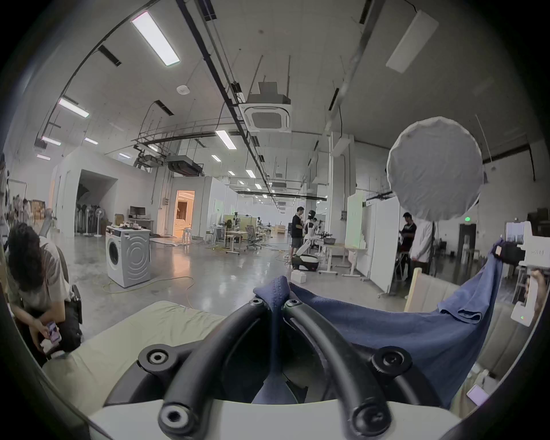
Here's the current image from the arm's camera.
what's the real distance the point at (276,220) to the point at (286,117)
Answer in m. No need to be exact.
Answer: 5.3
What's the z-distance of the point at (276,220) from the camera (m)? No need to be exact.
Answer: 7.7
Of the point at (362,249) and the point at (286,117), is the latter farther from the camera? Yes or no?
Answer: no
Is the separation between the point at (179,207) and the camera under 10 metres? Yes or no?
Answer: yes
